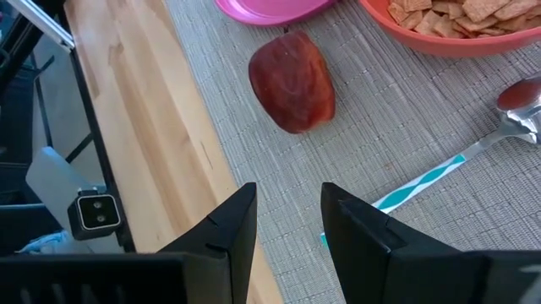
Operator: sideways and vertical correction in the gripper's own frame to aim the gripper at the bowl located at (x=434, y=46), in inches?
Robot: right 3.2, up 2.3
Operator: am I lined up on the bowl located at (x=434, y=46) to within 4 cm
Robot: No
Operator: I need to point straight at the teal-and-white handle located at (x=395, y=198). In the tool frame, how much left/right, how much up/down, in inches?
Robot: right 3.3, down 1.9
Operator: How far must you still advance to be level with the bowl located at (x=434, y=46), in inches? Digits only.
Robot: 2.6
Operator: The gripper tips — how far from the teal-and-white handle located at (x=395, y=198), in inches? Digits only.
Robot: 4.9
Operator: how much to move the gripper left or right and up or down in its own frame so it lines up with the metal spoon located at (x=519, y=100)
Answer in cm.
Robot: right 14.8, up 2.5
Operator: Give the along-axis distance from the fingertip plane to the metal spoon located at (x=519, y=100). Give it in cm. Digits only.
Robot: 7.7
